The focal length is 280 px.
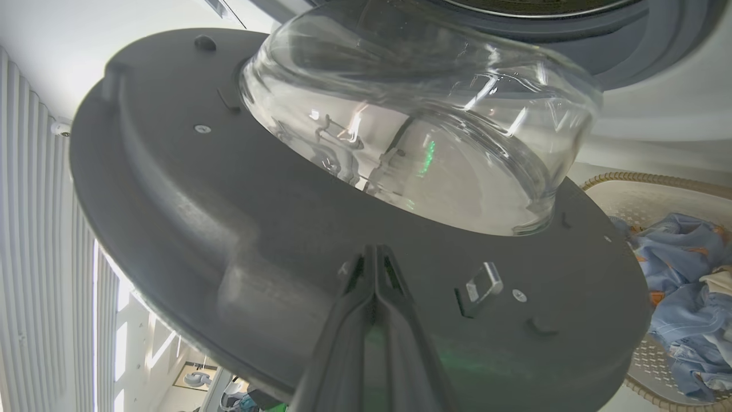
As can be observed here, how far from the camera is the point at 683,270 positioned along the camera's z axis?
0.320m

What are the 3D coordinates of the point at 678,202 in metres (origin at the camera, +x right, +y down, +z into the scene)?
(0.410, -0.003, 0.355)

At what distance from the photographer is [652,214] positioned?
40.0 cm

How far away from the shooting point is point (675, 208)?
0.368m

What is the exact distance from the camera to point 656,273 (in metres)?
0.341

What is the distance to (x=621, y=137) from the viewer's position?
0.313 metres

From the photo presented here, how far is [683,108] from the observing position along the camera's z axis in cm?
21.0

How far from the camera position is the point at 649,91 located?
210mm

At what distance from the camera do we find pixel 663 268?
0.333 meters

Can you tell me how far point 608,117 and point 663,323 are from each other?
22.0 centimetres

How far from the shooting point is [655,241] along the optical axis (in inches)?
13.08

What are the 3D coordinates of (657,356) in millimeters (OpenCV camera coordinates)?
(351, 183, 322)

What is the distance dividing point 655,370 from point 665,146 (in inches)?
10.07

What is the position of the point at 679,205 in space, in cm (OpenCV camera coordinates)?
(41.4, 0.1, 35.7)
